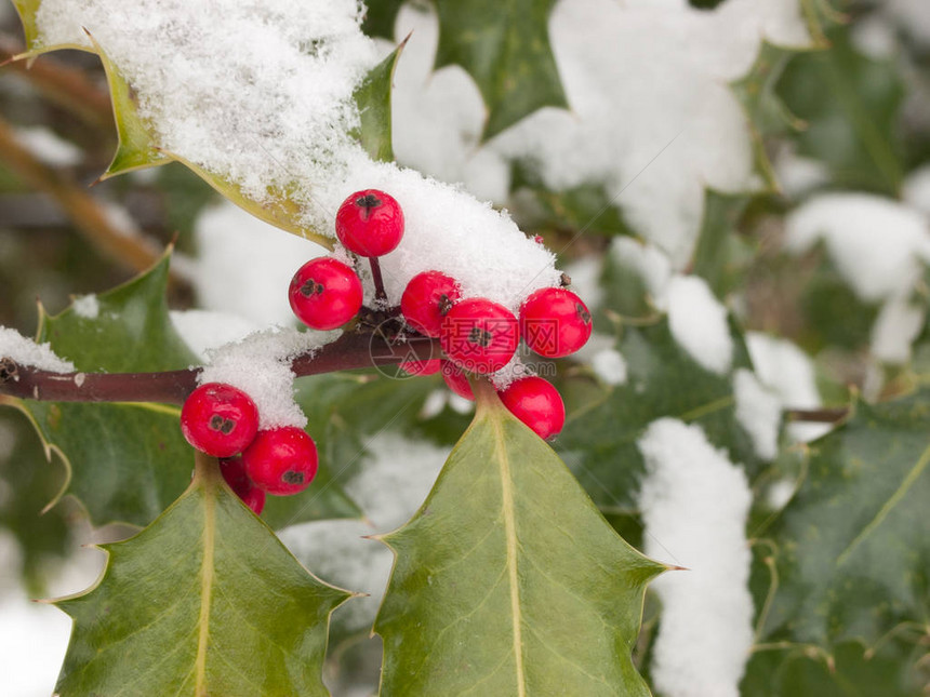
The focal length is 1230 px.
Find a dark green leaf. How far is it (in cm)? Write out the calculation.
Position in the image: (509, 579)
Edge pixels: (479, 387), (533, 694)
Size in pixels = sqrt((533 - 479)**2 + (694 - 387)**2) = 312 px
Actual size ~ 3.5 cm
Depth = focal length * actual size / size in pixels = 1230 * 3.5 / 312 = 13.8 cm
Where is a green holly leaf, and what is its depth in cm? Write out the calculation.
Position in the image: (200, 607)
Edge pixels: (75, 629), (347, 592)
Size in pixels = sqrt((347 - 75)**2 + (629 - 592)**2) = 275 px
Actual size ~ 3.1 cm
Depth = focal length * actual size / size in pixels = 1230 * 3.1 / 275 = 13.9 cm
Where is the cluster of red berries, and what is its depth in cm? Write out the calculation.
Position in the image: (444, 312)
Edge pixels: (317, 258), (563, 405)
Size in pixels = sqrt((563 - 317)**2 + (405 - 258)**2) = 287 px
Actual size ~ 3.1 cm
Depth = focal length * actual size / size in pixels = 1230 * 3.1 / 287 = 13.3 cm
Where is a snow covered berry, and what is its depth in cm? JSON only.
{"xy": [218, 419], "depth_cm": 13.5}
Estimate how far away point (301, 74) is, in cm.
14.8
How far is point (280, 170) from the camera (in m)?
0.142
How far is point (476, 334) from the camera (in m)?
0.130
